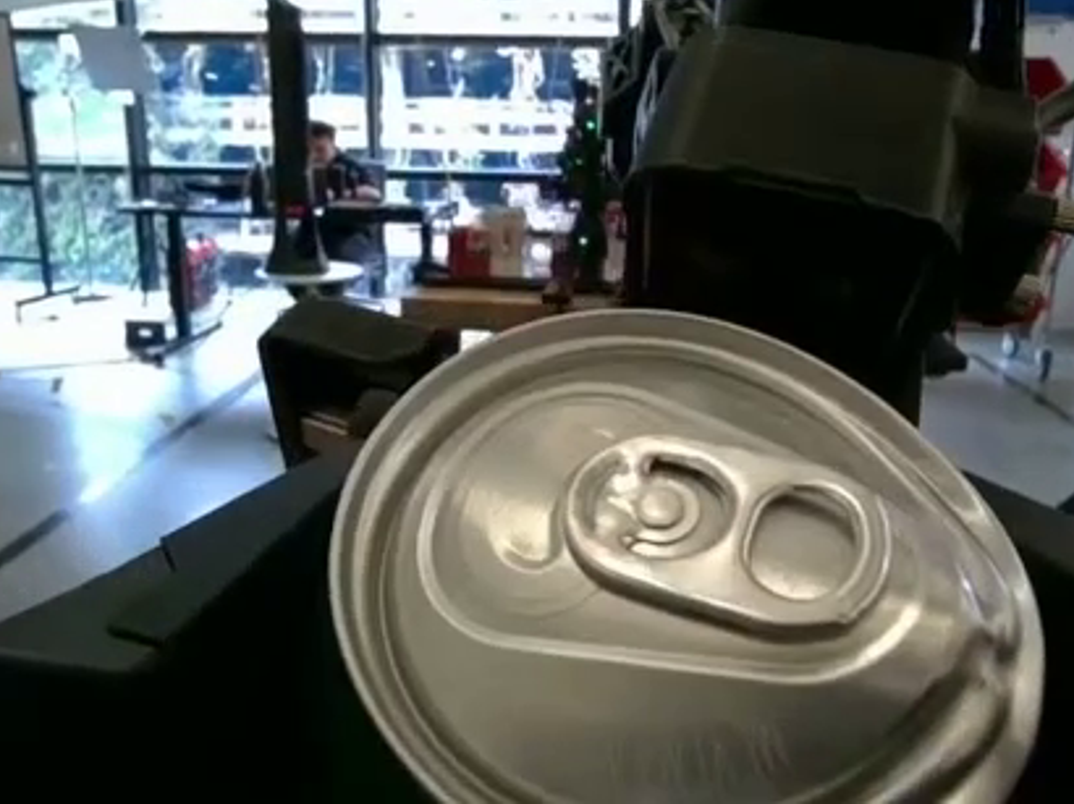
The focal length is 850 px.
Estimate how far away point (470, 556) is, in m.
0.077
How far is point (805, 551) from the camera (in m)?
0.074
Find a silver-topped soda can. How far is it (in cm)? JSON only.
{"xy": [685, 603], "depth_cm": 7.1}
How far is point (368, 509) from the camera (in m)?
0.079
